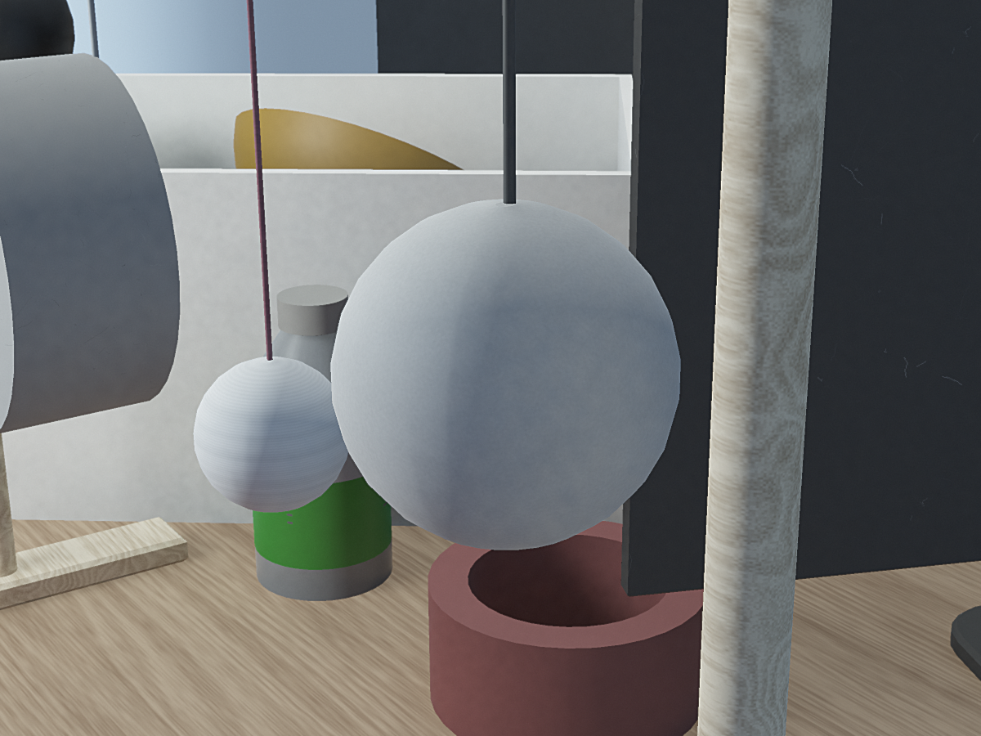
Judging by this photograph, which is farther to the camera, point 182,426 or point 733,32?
point 182,426

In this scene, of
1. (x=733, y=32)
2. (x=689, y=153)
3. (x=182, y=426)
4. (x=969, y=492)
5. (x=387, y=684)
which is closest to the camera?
(x=733, y=32)

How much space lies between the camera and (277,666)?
64.5 cm

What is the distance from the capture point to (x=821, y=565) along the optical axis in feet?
1.786

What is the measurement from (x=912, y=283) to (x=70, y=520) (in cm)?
43.6

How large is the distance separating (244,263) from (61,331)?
289mm

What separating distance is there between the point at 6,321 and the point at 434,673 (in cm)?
23.9

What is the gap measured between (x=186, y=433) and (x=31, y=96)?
0.328 metres

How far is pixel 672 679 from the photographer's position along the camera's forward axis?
1.909ft

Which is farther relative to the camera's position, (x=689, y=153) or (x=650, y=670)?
(x=650, y=670)

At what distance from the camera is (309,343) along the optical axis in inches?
26.52

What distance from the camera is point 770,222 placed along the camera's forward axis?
0.234m

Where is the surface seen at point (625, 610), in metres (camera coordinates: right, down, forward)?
(0.054, 0.097, 0.648)

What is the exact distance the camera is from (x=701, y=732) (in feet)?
0.883

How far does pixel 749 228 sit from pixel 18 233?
0.828 ft

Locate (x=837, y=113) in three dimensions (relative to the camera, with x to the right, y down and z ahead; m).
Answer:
(0.105, -0.077, 0.491)

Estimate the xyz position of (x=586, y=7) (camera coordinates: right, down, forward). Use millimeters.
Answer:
(85, -320, 1437)

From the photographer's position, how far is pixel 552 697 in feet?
1.867

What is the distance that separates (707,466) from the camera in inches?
20.59

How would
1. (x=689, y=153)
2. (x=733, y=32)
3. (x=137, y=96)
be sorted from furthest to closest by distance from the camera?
(x=137, y=96) → (x=689, y=153) → (x=733, y=32)

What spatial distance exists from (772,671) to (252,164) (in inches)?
23.99

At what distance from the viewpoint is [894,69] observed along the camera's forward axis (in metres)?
0.490

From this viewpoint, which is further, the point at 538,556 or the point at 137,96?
the point at 137,96
